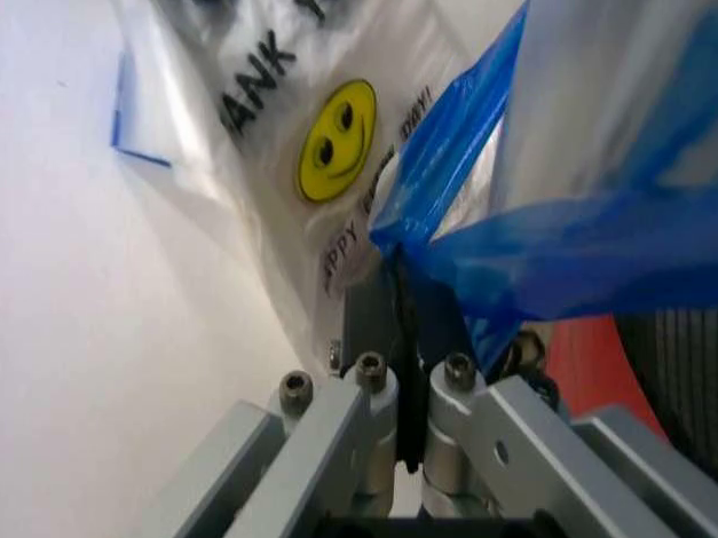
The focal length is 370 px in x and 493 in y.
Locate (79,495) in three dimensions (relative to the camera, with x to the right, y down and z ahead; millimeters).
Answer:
(-221, 134, 291)

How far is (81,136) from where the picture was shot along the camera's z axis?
29.0 centimetres

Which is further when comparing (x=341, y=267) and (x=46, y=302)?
(x=341, y=267)

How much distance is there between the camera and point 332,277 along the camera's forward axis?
379mm

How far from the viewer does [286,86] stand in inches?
13.36

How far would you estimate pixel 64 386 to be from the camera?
0.936 ft

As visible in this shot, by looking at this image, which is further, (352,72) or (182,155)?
(352,72)

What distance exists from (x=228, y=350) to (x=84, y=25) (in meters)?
0.23

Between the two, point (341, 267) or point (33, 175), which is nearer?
point (33, 175)

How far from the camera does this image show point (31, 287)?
10.80 inches

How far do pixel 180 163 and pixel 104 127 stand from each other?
0.10 m

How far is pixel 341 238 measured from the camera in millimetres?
379

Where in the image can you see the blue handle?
[534,243]

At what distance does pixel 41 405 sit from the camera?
0.912 ft

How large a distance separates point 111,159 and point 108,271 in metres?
0.07

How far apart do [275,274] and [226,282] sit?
0.09 meters

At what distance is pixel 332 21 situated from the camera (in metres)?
0.35

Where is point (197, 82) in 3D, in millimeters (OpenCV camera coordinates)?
(-117, -101, 268)
